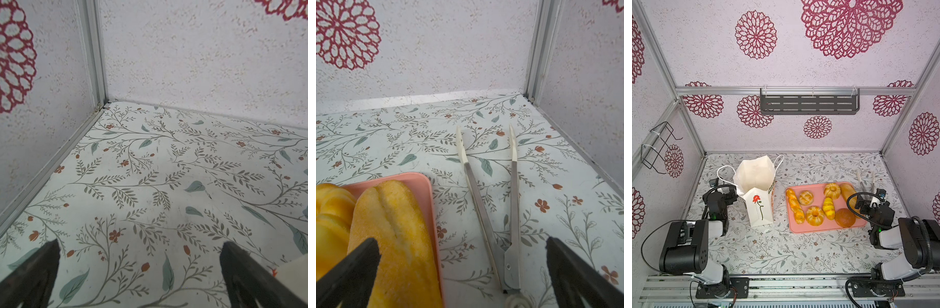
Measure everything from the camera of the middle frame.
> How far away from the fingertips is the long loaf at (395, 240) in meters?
0.076
